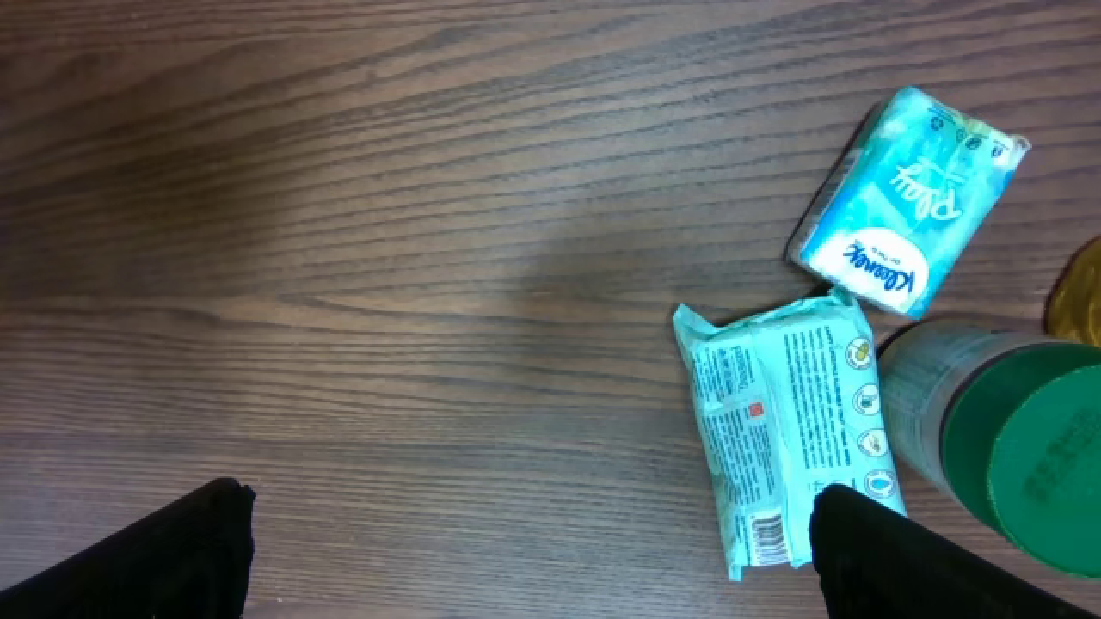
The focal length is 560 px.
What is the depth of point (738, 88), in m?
0.234
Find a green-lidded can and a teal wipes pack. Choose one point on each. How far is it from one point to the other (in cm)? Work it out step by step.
Green-lidded can: at (991, 392), depth ~ 16.9 cm
Teal wipes pack: at (781, 367), depth ~ 21.8 cm
Difference across the image ~ 4.4 cm
Depth difference = 21.8 - 16.9 = 4.9 cm
Straight-line distance = sqrt(difference across the image**2 + depth difference**2) = sqrt(4.4**2 + 4.9**2) = 6.6 cm
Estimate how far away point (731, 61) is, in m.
0.233
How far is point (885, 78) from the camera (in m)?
0.227
